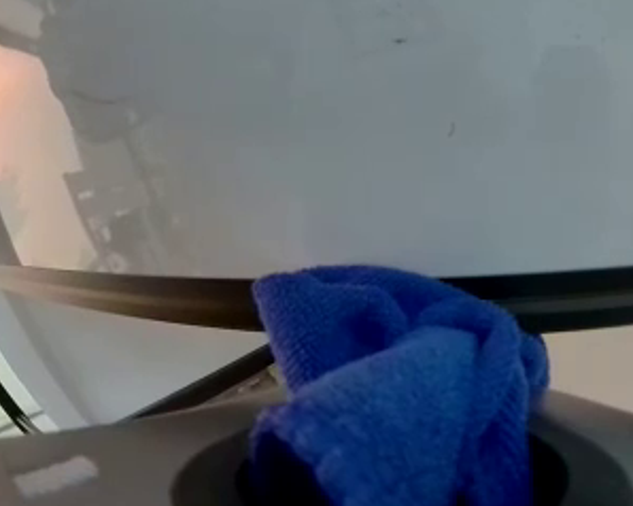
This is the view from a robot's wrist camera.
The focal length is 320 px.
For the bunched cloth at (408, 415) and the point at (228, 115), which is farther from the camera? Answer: point at (228, 115)
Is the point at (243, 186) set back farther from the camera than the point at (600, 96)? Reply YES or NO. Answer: YES
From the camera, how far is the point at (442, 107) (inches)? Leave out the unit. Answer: 2.8
